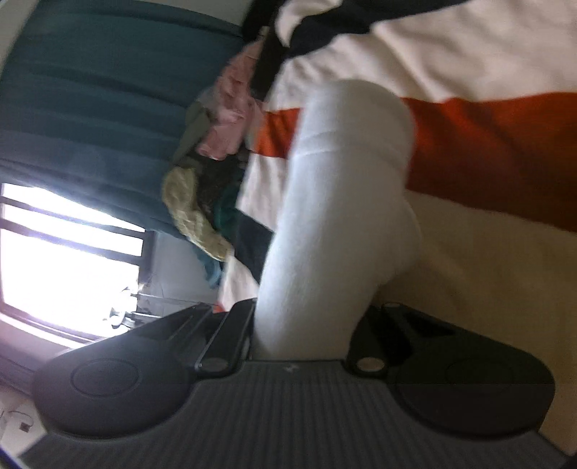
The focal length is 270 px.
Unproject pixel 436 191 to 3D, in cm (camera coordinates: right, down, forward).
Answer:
(11.0, -2.7, 18.6)

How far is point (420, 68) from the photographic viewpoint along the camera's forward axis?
0.665 feet

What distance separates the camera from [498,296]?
0.412ft

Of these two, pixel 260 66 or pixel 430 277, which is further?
pixel 260 66

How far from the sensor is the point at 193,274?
1660 millimetres

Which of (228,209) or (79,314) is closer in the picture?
(228,209)

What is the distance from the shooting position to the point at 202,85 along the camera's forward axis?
1462 millimetres

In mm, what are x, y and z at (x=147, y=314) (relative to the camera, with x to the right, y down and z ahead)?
(-894, 539, 1421)

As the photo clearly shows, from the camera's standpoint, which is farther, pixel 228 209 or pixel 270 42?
pixel 228 209

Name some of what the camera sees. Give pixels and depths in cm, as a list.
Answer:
- striped blanket [487, 152]: 14.7 cm

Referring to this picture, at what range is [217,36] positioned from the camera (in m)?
1.422

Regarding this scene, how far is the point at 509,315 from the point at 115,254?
6.630ft

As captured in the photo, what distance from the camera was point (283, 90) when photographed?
17.80 inches

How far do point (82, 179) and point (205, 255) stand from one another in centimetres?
92.1

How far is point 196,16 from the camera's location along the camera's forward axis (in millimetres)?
1311

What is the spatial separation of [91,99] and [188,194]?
0.959 m

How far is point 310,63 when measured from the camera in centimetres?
39.0

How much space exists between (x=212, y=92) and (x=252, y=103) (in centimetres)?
54.2
